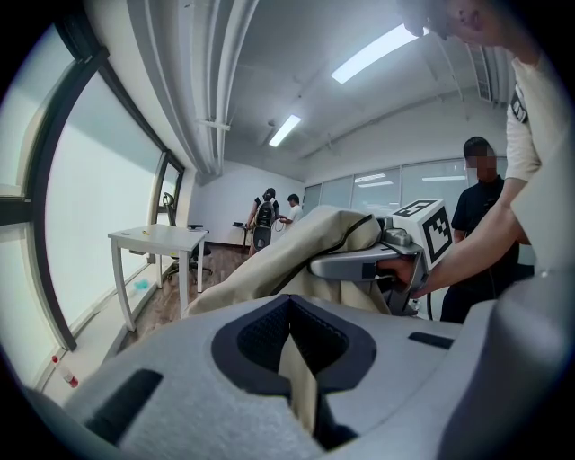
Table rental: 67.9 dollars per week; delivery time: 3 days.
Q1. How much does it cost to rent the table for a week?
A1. Renting the table costs 67.9 dollars per week.

Q2. Estimate the camera's range to point (255,110). No need to be exact. Don't use digits.
A2. eight feet

Q3. What distance is there between the beige cloth at (296,261) and point (310,176)? No need to be exact. Don't use digits.
A3. sixteen feet

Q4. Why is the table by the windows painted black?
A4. It isn't black; the table by the windows is white.

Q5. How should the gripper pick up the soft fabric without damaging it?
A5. Pinch it gently and lift slowly

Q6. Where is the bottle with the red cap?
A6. On the ledge beside the windows

Q7. The beige cloth at (296,261) is less than 1 foot from camera, true? Yes or no?
A7. yes

Q8. What's the as-the-crow-flies distance from point (385,269) to point (254,111)? No need to be exact. Don't use digits.
A8. twelve feet

